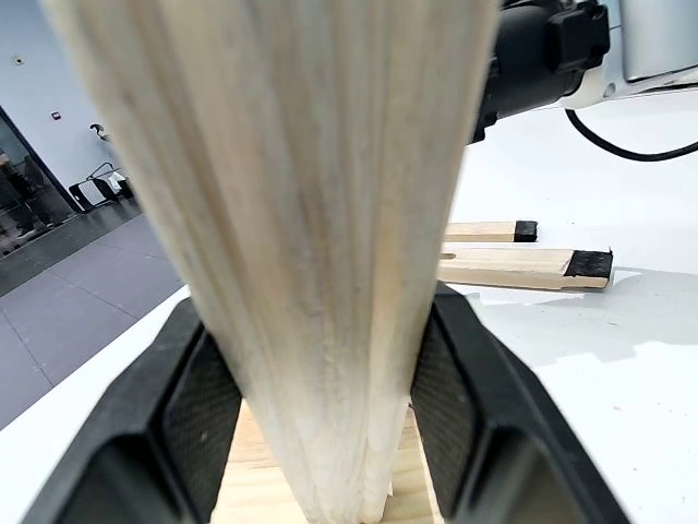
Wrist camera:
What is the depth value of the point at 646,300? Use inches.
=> That's 9.4 in.
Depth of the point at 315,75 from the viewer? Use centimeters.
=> 3.9 cm from the camera.
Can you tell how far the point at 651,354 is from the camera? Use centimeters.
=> Estimated at 20.6 cm.
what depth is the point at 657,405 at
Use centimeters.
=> 18.3 cm, roughly.
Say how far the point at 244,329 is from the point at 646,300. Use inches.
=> approx 11.6 in
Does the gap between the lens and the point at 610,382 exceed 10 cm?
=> yes
